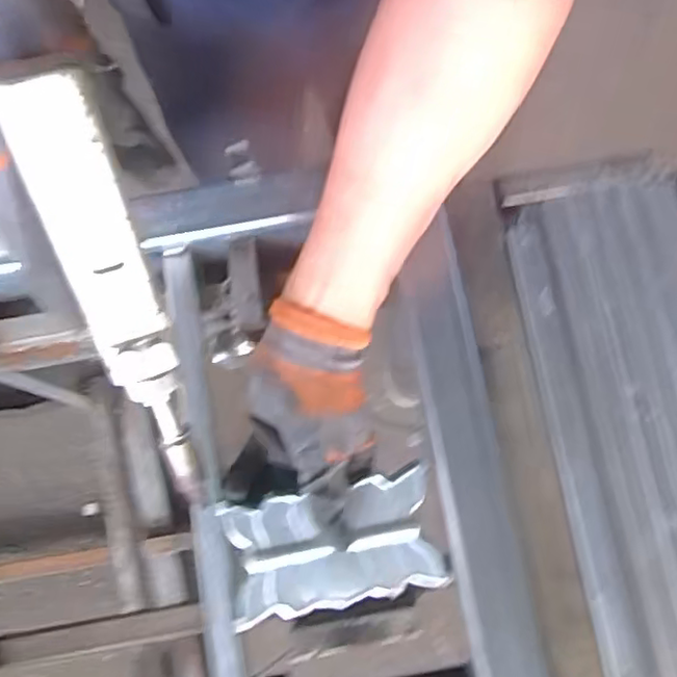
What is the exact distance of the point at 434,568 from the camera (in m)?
0.427

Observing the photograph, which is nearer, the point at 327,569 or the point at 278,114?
the point at 327,569

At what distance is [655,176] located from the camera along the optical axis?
20.30 inches

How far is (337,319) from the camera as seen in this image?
0.409 m

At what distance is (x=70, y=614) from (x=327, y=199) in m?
1.114

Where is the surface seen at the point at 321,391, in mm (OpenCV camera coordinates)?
(-10, 33, 409)

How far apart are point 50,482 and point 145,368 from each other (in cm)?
108.2

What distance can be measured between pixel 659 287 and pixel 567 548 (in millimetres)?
211

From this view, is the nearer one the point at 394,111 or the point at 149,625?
the point at 394,111

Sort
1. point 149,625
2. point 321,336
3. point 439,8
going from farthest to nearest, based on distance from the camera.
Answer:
point 149,625 > point 321,336 > point 439,8

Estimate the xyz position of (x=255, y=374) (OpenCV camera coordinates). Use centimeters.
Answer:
(-5.7, 2.6, 45.8)

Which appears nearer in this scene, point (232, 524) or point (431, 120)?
point (431, 120)

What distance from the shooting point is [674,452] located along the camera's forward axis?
0.462 m

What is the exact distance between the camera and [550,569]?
0.416m

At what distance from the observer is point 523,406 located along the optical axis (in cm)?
45.4

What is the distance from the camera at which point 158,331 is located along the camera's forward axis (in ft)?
0.983

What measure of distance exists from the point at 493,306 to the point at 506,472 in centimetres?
11.9

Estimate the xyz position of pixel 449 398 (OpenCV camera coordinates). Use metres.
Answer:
(0.074, 0.040, 0.437)

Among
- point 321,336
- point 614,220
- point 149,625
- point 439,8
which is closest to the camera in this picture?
point 439,8

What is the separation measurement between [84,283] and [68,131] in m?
0.061

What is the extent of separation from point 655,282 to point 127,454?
966mm

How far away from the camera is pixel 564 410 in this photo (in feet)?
1.515

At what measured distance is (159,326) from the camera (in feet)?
0.981
